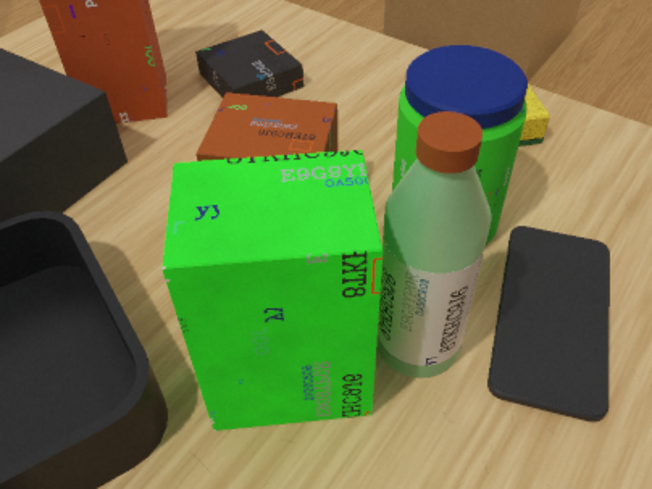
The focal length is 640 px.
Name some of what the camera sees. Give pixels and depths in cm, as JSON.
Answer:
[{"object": "box", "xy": [276, 284], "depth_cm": 28.8}, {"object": "bottle", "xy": [433, 249], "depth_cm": 31.6}]

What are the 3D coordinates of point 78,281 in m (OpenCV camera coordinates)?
(-0.175, 0.026, 0.460)

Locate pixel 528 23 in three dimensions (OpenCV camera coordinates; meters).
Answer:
(0.643, -0.700, 2.004)

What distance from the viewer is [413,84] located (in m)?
0.394

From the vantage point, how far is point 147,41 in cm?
53.5

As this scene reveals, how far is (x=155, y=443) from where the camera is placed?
37.6 centimetres

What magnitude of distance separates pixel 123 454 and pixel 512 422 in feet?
0.737

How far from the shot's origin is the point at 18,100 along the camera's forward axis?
1.610ft

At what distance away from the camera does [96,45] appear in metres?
0.530

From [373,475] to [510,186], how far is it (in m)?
0.269

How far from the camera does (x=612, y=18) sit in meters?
2.479

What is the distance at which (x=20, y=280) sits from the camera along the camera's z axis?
1.517 feet

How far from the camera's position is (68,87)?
50.1cm
